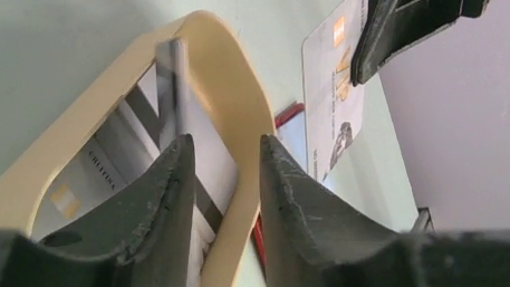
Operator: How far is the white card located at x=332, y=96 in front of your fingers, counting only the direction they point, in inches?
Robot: About 2 in
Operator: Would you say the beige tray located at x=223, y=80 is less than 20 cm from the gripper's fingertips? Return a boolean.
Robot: True
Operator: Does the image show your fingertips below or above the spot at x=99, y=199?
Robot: Above
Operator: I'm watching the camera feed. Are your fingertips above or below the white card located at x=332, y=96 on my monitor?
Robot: Below
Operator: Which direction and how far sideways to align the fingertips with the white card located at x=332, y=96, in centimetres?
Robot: 4 cm to the right
